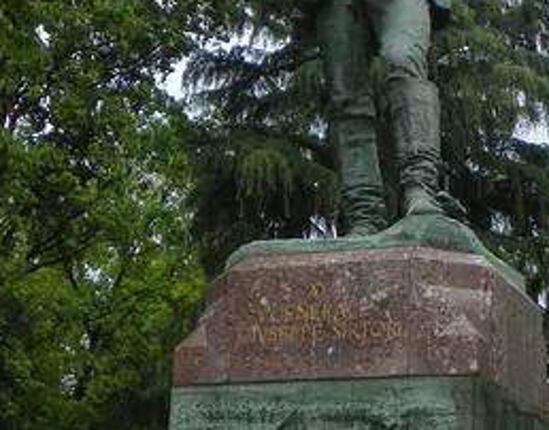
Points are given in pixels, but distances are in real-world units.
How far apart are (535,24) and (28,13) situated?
1506 cm

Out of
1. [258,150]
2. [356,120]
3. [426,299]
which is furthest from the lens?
[258,150]

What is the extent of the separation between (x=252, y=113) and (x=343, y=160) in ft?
57.6

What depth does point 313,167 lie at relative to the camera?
21316 mm

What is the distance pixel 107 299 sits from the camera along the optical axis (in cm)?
2700

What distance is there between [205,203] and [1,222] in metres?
3.45

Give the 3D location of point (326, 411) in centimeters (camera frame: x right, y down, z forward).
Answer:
(22, 81, 523)

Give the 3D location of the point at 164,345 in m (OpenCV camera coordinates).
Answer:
(-2.06, 2.48, 24.32)

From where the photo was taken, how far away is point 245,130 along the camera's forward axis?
2306 centimetres

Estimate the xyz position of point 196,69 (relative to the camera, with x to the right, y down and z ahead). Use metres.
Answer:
(-1.41, -2.68, 23.53)

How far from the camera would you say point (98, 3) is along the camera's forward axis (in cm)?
1530

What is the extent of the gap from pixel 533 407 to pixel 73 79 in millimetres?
16650

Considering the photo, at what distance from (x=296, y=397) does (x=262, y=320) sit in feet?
1.27

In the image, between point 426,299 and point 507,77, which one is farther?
point 507,77

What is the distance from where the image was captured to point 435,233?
220 inches

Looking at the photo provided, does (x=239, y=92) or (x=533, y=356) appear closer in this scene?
(x=533, y=356)

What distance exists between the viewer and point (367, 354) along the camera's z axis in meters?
5.22

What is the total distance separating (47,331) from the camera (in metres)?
24.0

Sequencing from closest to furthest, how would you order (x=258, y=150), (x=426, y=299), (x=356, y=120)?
(x=426, y=299) → (x=356, y=120) → (x=258, y=150)

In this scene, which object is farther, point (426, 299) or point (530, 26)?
point (530, 26)

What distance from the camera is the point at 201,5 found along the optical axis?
2223 cm

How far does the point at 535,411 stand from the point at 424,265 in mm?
1012

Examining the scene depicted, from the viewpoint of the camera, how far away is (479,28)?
71.8 ft
